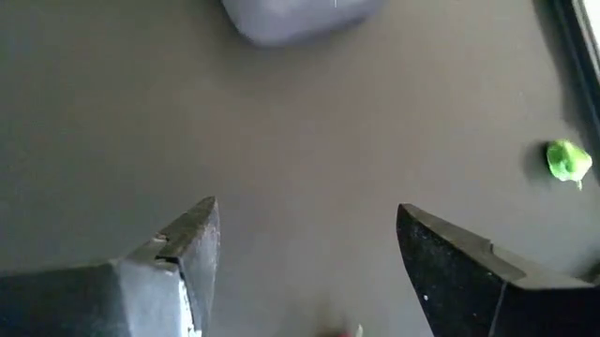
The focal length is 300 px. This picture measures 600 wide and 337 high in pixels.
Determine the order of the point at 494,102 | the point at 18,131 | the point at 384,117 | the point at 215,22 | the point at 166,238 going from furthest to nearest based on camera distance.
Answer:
the point at 494,102
the point at 384,117
the point at 215,22
the point at 18,131
the point at 166,238

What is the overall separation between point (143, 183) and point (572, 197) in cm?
38.1

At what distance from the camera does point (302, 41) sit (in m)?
0.213

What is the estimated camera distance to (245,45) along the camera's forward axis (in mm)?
200

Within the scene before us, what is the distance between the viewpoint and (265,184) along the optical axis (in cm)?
19.9

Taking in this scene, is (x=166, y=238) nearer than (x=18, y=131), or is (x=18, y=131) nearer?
(x=166, y=238)

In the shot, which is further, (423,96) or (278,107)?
(423,96)

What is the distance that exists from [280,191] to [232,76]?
81mm

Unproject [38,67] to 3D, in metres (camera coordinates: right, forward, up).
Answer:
(-0.141, 0.162, 0.055)

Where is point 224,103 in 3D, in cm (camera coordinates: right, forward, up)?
(-4.9, 19.3, 4.2)

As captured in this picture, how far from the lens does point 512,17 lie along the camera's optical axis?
286 mm

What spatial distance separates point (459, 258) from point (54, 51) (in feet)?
0.701

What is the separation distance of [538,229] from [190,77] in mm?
325

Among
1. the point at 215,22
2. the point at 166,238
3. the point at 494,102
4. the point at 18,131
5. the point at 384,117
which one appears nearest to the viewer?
the point at 166,238

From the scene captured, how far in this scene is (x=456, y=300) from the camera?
7.3cm

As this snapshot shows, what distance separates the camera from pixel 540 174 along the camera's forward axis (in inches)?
11.23

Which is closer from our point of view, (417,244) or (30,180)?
(417,244)

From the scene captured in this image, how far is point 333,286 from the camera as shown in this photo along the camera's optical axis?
0.210 metres

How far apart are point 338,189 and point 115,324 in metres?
0.182

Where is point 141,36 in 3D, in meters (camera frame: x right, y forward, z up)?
(-0.095, 0.179, 0.079)

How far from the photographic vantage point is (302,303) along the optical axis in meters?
0.202

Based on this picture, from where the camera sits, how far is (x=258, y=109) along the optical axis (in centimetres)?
20.0

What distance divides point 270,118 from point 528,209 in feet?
0.826
